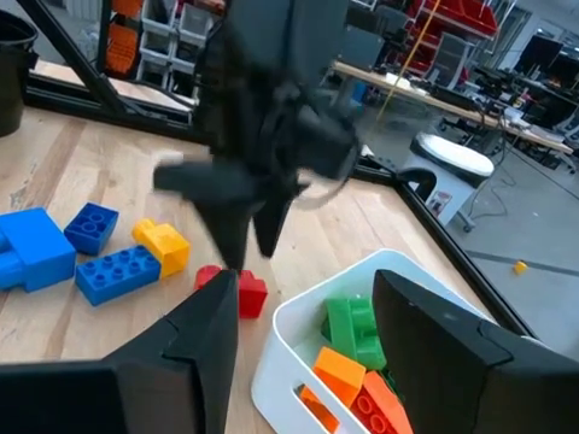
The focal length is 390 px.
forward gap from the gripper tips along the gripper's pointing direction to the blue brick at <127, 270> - 0.20 metres
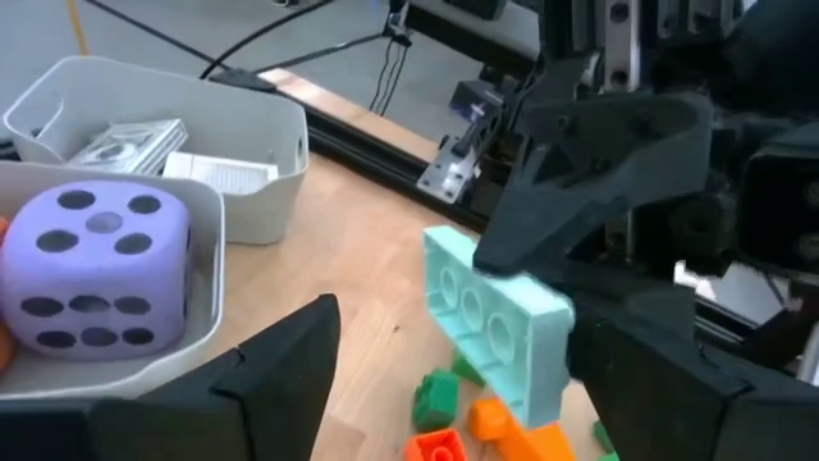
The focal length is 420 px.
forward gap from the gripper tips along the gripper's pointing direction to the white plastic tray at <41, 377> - 0.09 metres
